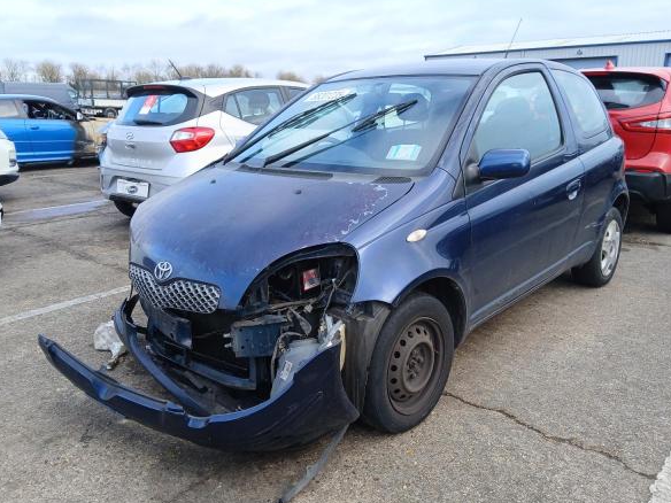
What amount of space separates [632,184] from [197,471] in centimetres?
529

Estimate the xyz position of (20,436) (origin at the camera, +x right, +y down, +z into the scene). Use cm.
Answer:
(-150, 88, 291)

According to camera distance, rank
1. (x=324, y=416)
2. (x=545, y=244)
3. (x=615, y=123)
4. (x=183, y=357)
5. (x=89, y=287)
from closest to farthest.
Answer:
1. (x=324, y=416)
2. (x=183, y=357)
3. (x=545, y=244)
4. (x=89, y=287)
5. (x=615, y=123)

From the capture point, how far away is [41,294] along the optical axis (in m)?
4.87

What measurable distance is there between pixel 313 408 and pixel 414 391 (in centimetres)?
71

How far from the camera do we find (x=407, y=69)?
3.91 m

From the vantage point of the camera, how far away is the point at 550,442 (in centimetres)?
285

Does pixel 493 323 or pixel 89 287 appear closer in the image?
pixel 493 323

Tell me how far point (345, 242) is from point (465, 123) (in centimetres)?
111

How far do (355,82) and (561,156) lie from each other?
1399mm

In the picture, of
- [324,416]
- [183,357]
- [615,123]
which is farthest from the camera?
[615,123]

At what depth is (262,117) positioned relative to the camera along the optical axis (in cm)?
691

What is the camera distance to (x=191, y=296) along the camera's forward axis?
8.59ft

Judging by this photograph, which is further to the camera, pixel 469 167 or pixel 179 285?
pixel 469 167

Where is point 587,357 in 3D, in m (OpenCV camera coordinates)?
(1.52, 0.64, 3.74)

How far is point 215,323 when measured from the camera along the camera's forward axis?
2.66 m

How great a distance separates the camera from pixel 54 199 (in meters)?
9.28

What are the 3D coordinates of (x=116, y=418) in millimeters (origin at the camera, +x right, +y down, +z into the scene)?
(-1096, 837, 3073)

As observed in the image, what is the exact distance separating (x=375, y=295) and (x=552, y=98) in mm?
2343

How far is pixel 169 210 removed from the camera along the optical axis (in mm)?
3131

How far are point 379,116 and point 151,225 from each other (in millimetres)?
1406

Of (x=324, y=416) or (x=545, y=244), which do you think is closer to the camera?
(x=324, y=416)

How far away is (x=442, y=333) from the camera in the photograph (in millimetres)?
2957
